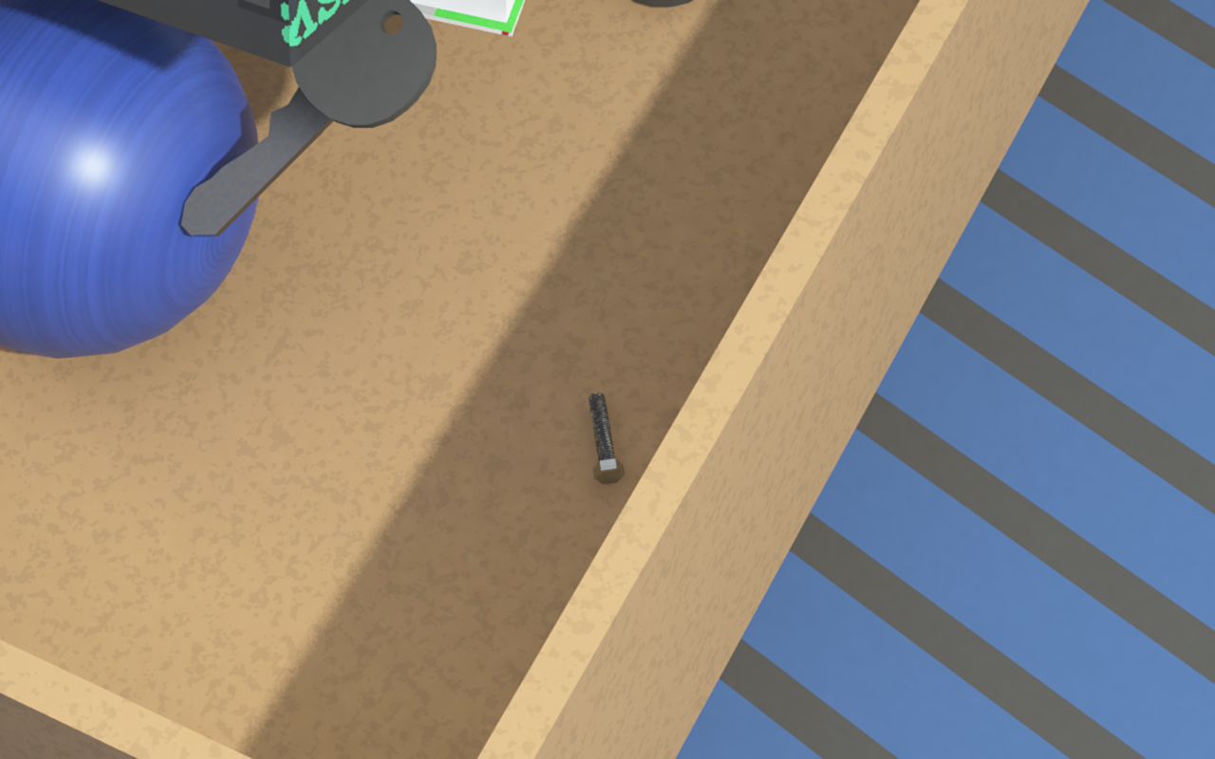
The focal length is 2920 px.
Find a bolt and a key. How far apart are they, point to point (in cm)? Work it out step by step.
Bolt: pixel (604, 442), depth: about 50.6 cm
Key: pixel (328, 91), depth: about 48.0 cm
Difference across the image: about 7.4 cm
Depth difference = 50.6 - 48.0 = 2.6 cm
Distance = sqrt(difference across the image^2 + depth difference^2) = sqrt(7.4^2 + 2.6^2) = 7.8 cm
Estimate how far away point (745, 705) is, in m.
0.48
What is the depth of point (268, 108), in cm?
55.3
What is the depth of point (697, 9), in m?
0.56
